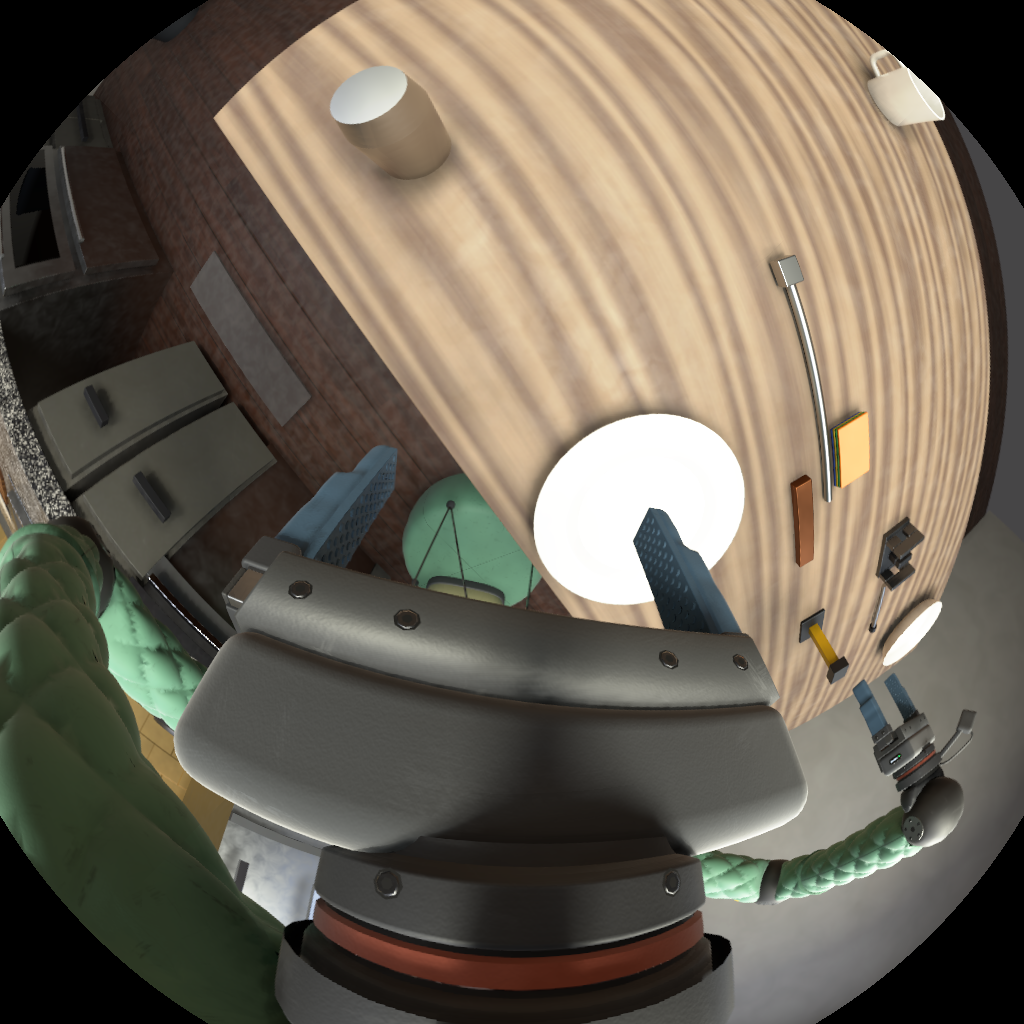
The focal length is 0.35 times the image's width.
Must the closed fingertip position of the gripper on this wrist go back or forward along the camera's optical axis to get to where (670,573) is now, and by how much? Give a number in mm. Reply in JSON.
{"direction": "back", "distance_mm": 30}

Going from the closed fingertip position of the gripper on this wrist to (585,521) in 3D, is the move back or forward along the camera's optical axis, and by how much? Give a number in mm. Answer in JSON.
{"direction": "forward", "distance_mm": 254}

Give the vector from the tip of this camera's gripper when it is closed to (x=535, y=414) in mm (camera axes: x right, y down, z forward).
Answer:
(19, -91, 196)

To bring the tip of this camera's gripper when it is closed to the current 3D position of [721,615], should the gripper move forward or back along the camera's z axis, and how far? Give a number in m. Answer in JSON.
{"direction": "back", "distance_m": 0.056}

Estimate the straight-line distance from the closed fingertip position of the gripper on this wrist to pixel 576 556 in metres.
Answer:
0.286

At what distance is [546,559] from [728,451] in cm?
24.5

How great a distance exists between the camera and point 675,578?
11.8 centimetres

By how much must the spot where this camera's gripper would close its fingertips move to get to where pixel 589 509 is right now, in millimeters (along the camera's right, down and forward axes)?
(83, 4, 246)

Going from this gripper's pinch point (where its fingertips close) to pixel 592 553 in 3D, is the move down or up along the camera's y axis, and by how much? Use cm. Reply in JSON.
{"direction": "down", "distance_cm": 5.7}

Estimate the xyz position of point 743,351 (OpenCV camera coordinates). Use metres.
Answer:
(0.242, -0.168, 0.295)

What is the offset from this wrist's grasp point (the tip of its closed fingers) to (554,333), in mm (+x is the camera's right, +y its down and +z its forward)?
(35, -160, 152)

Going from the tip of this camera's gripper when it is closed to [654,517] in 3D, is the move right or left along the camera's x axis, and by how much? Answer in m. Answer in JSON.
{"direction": "right", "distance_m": 0.056}

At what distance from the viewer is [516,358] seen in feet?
1.048

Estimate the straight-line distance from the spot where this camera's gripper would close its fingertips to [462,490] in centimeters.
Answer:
100.2

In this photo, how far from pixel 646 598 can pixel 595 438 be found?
242mm

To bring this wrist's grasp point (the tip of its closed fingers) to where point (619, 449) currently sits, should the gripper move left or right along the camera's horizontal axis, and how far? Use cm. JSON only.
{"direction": "right", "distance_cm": 10.4}

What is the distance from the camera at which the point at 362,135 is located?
5.19 inches

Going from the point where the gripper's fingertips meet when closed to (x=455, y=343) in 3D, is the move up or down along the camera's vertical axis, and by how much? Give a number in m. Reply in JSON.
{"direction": "up", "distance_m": 0.154}

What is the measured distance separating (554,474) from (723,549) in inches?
9.81

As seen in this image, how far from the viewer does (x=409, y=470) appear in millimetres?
1274
